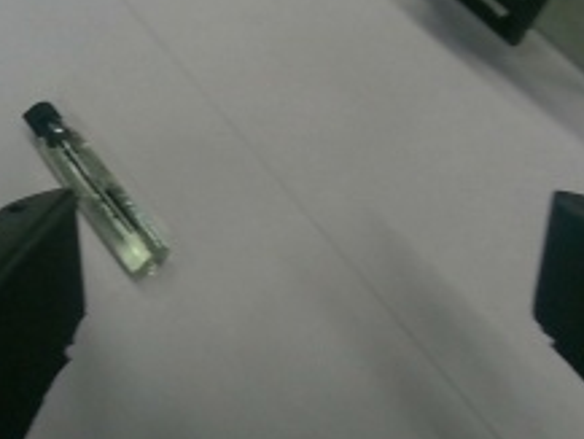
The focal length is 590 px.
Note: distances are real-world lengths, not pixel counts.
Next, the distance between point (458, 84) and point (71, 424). about 123 mm
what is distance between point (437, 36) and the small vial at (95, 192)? about 96 mm
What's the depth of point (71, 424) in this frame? about 128 mm
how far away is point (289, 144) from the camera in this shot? about 146 mm
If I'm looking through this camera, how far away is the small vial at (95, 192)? about 138 mm
